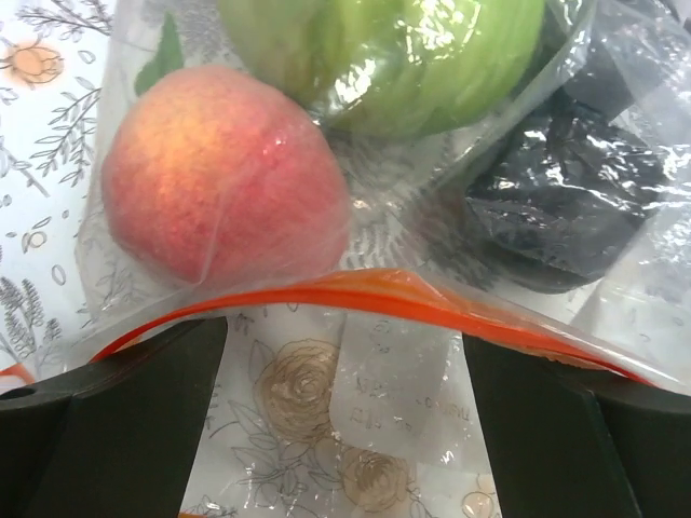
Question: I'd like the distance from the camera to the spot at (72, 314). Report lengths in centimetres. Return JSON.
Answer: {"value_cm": 16.0}

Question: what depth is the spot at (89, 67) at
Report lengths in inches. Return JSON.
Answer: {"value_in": 6.9}

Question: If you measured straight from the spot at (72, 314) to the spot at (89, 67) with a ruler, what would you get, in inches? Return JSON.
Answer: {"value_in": 4.0}

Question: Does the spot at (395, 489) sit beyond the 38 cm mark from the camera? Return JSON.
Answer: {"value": false}

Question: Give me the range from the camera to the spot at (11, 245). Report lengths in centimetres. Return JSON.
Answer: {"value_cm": 16.1}

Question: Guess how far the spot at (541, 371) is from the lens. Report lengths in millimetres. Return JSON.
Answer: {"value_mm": 89}

